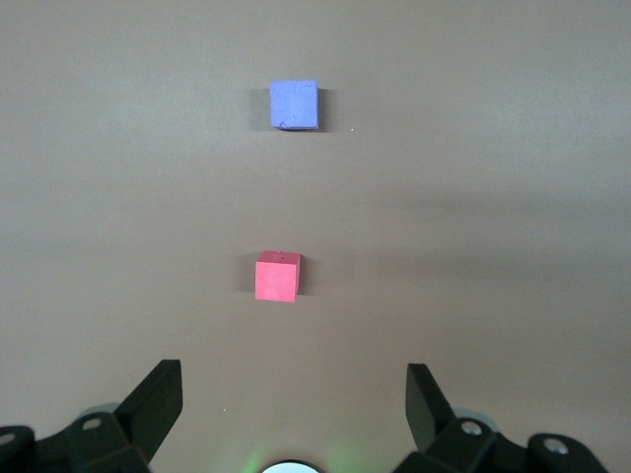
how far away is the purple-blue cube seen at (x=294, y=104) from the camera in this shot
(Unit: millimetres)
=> 507 mm
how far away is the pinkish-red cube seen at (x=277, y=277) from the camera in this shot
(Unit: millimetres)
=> 562 mm
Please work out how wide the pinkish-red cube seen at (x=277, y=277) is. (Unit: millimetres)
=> 67 mm
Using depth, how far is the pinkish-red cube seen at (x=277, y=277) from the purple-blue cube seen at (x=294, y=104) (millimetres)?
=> 242 mm
